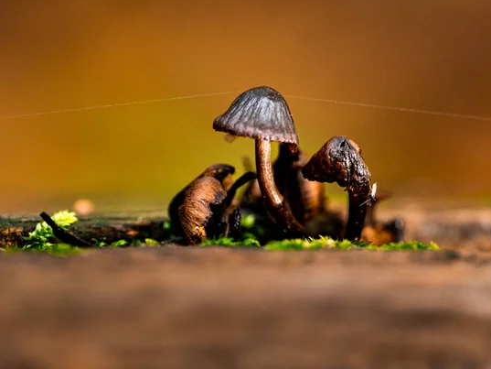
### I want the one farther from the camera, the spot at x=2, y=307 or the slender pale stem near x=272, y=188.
The slender pale stem near x=272, y=188

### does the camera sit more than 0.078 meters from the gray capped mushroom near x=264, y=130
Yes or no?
Yes

